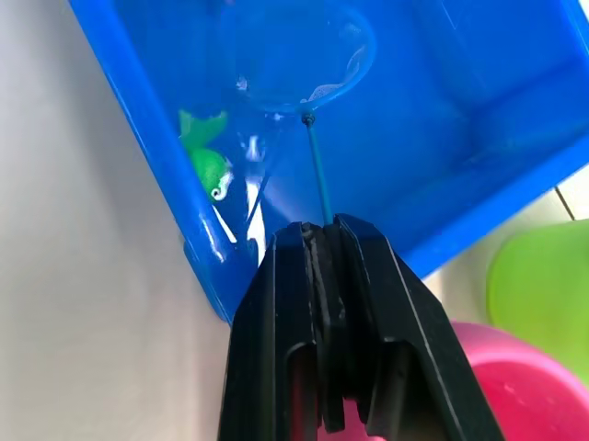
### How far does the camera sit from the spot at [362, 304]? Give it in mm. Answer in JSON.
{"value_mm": 62}

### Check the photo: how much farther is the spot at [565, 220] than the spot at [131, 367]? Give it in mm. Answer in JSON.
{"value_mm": 83}

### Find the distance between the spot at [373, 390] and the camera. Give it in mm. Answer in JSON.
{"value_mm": 60}

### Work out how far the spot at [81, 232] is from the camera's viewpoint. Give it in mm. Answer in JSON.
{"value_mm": 165}

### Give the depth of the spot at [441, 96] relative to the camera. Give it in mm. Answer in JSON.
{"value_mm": 214}

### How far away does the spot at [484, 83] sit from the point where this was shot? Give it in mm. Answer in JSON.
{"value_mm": 208}

